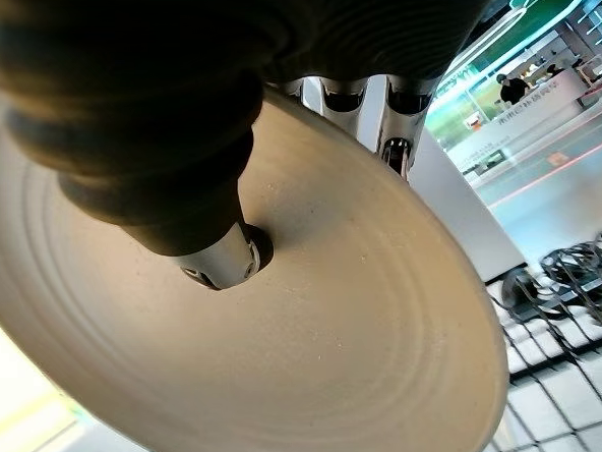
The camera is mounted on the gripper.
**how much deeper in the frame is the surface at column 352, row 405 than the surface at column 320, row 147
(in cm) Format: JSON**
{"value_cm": 5.6}

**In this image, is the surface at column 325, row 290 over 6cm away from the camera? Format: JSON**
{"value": true}

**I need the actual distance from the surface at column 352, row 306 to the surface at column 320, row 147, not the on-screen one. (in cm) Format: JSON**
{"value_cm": 6.5}

